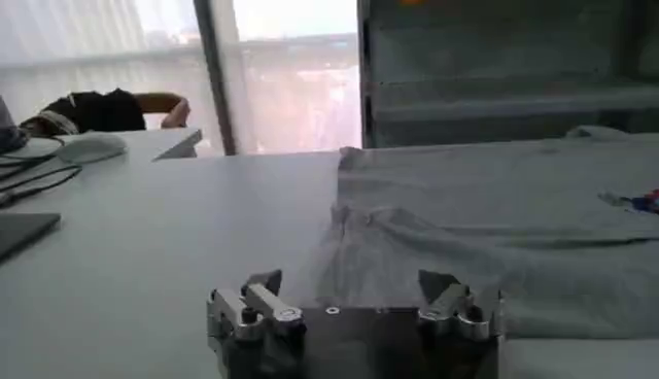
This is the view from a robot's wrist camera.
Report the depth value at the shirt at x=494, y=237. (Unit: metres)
0.282 m
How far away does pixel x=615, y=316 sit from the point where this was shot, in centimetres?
20.0 cm
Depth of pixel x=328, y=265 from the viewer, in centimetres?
26.5 cm
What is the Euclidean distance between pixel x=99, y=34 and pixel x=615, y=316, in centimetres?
209.1 cm
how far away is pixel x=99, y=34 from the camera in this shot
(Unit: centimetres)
162.2 cm
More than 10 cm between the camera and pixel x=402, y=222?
yes
